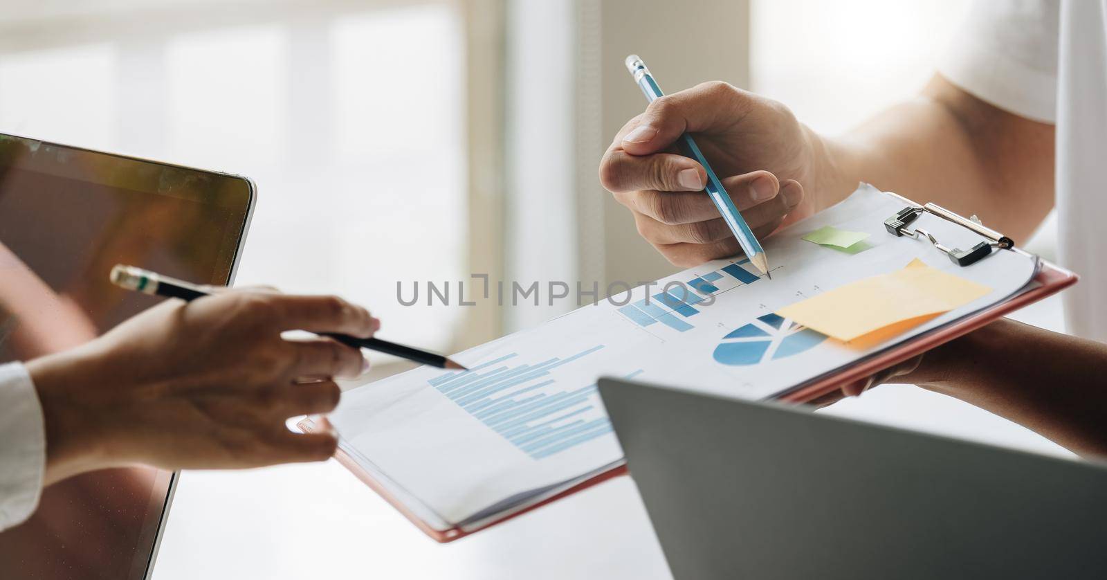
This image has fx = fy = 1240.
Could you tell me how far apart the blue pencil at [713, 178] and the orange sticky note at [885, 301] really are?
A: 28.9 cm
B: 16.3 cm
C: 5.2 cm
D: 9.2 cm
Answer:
B
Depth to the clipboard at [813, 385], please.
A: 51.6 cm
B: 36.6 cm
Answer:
A
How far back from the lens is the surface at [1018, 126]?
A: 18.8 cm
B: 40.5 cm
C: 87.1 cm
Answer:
C
